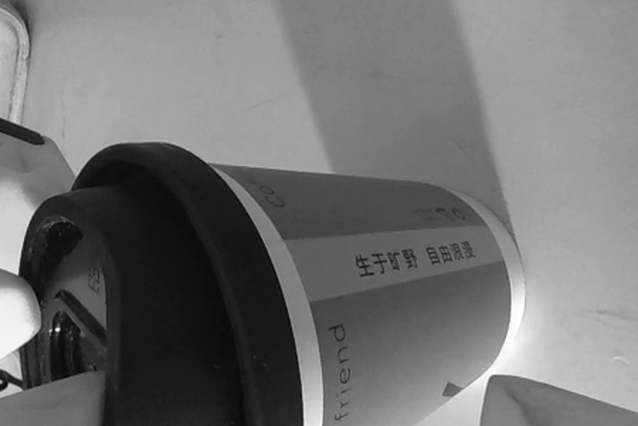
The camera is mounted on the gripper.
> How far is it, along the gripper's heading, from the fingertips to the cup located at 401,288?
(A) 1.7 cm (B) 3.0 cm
B
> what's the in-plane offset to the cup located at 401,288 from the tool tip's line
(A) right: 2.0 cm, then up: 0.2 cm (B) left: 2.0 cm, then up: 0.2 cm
A
